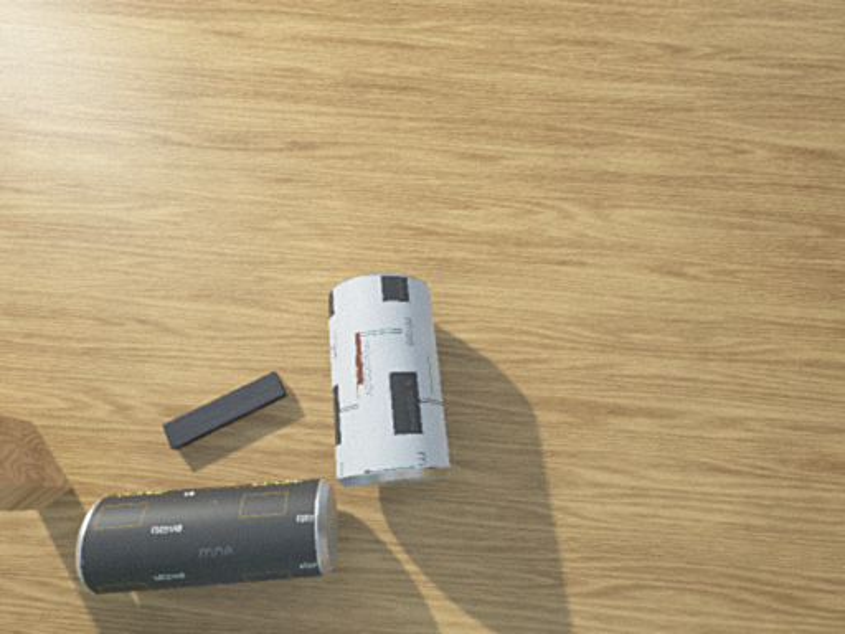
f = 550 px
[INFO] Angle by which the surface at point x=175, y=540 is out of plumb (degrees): 88
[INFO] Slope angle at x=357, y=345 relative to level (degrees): 25
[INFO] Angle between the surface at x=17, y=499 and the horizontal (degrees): 90
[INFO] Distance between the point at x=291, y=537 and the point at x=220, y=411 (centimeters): 10.5
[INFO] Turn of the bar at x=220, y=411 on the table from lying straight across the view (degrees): 27
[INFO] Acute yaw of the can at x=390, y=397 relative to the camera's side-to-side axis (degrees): 84
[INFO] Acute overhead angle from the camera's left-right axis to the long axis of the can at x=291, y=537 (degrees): 4
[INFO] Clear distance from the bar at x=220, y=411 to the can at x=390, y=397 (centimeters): 3.9
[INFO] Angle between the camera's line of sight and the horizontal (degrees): 71
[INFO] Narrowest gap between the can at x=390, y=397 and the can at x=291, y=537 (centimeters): 0.5
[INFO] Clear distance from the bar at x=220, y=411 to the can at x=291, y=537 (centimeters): 2.9
